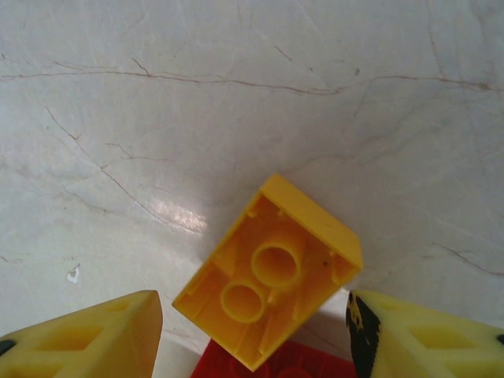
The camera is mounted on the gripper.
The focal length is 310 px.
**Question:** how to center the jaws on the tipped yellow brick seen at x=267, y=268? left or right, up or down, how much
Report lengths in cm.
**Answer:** 0.4 cm to the right, then 1.5 cm up.

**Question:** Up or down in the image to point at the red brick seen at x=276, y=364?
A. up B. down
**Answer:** B. down

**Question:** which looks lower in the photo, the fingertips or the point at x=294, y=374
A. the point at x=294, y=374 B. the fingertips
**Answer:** A. the point at x=294, y=374

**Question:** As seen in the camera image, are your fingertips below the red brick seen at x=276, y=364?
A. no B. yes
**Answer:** A. no

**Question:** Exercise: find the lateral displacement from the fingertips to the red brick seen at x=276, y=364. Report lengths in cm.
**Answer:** 0.8 cm to the right.

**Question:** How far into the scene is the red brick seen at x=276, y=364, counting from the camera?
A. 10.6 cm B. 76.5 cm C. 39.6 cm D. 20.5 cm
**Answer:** A. 10.6 cm

